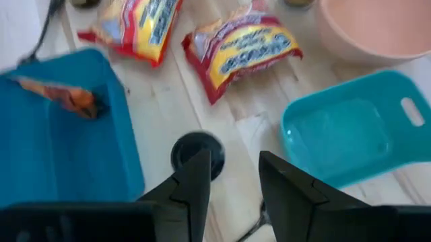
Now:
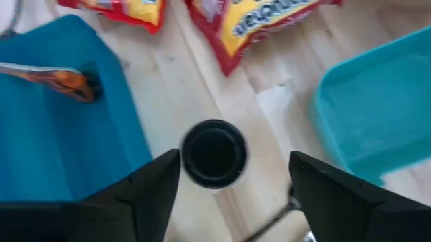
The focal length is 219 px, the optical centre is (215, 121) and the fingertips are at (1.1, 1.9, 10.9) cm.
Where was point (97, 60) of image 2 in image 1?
[108, 84]
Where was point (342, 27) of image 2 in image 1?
[305, 73]
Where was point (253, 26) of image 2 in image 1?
[234, 67]
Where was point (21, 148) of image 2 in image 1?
[22, 152]
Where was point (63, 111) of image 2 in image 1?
[65, 125]
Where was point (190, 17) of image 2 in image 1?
[186, 57]
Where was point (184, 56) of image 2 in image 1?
[178, 87]
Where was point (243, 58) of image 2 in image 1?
[226, 91]
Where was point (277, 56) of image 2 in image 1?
[254, 92]
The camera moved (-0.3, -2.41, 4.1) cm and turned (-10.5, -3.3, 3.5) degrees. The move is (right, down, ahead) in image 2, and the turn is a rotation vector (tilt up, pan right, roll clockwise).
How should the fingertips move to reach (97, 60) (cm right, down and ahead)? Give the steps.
In image 1: (108, 84)
Lens distortion: small
With the camera's turn undone = (108, 84) rotated by (10.5, 3.3, -3.5) degrees = (115, 49)
Shift in x = 115 − 97 = 18 px
Pixels from centre = 115 − 215 = -100 px
Depth = (focal length × move right − pixels from centre × move ahead) / shift = (219 × (-0.3) − (-100) × 4.1) / 18 = (-65.7 − (-410)) / 18 = 344.3 / 18 = 19.1 cm
Right of the camera = (x − centre x) × depth / focal length = (97 − 215) × 19.1 / 219 = -10.3 cm
Down from the camera = (y − centre y) × depth / focal length = (60 − 121) × 19.1 / 219 = -5.3 cm
Offset = (right, down, depth) − fingertips = (-10.3, -5.3, 19.1) − (1.1, 1.9, 10.9) = (-11.4, -7.2, 8.2) cm
Would closing now pinch that exact spot? no
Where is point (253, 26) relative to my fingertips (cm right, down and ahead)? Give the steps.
In image 1: (234, 67)
Lens distortion: small
With the camera's turn undone = (234, 67) rotated by (10.5, 3.3, -3.5) degrees = (244, 20)
Shift in x = 244 − 253 = -9 px, too small to triangulate
Depth ≈ 18.7 cm
Right of the camera = (x − centre x) × depth / focal length = (253 − 215) × 18.7 / 219 = 3.2 cm
Down from the camera = (y − centre y) × depth / focal length = (26 − 121) × 18.7 / 219 = -8.1 cm
Offset = (right, down, depth) − fingertips = (3.2, -8.1, 18.7) − (1.1, 1.9, 10.9) = (2.1, -10.0, 7.8) cm
Would closing now pinch that exact spot? no
